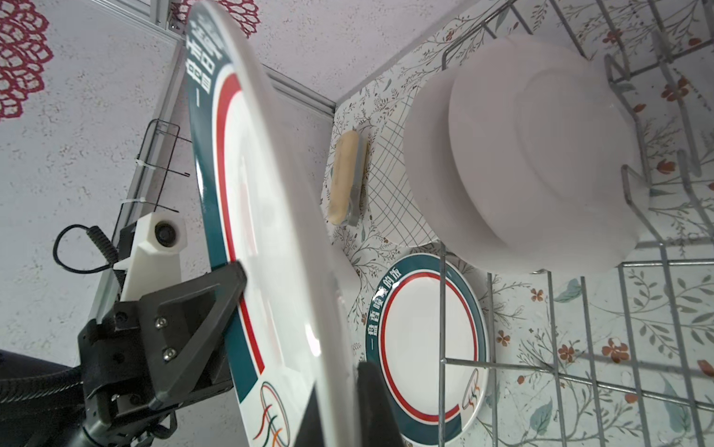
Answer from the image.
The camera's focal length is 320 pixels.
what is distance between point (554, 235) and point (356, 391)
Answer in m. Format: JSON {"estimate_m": 0.183}
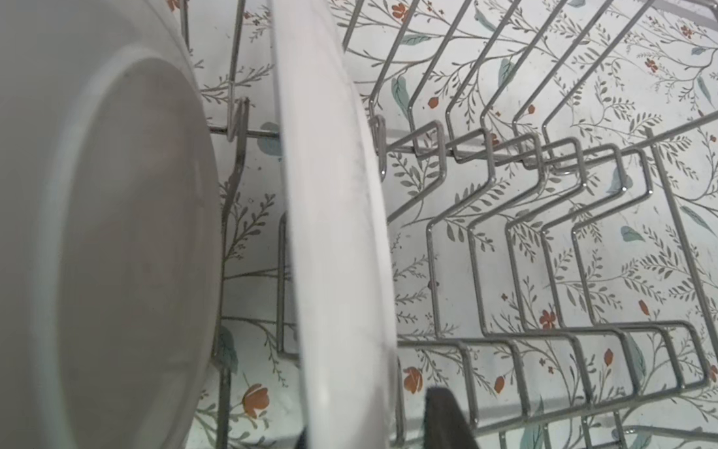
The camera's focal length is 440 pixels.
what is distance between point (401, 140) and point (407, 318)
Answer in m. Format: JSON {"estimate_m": 0.099}
